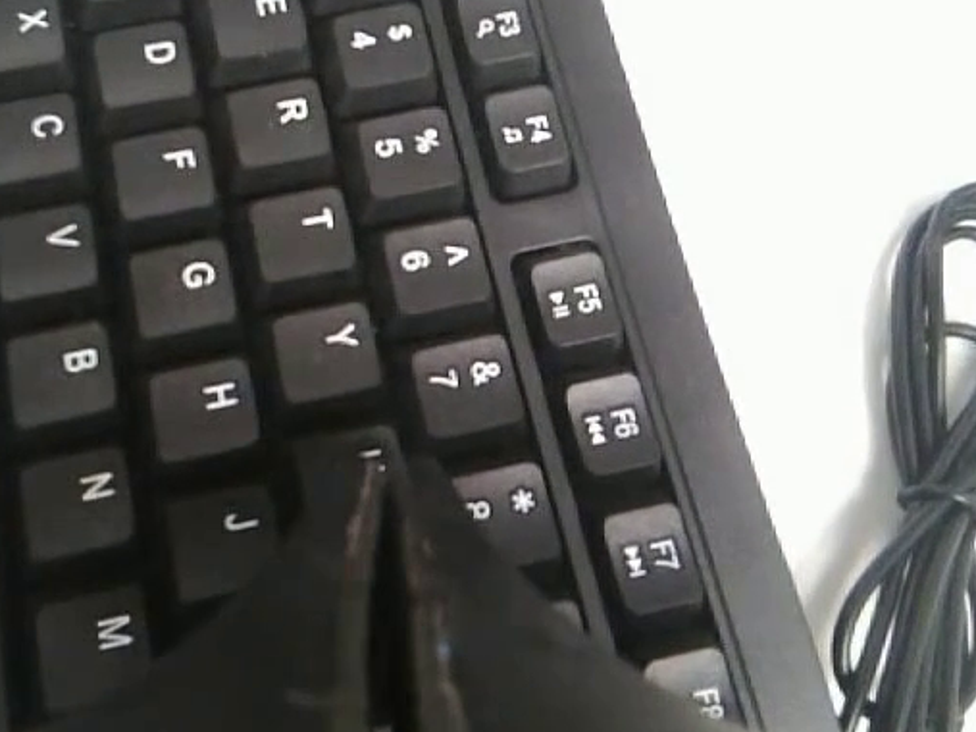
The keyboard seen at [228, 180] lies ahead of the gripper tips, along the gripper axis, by 0.047 m.
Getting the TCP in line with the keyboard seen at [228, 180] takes 0.024 m left and 0.040 m up.
